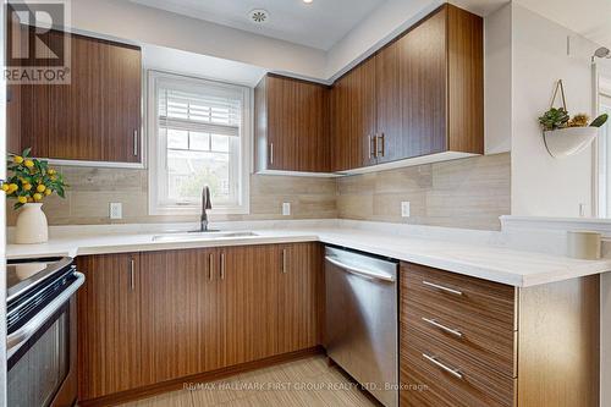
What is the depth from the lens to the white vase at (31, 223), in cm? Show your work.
Edge pixels: (31, 202), (31, 244)
True span across the line of sight ~ 23.9 cm
Apparent span = 244 - 202 = 42 px
Focal length ~ 300 px
Distance from the camera = focal length * true span / apparent span = 300 * 23.9 / 42 = 170.7 cm
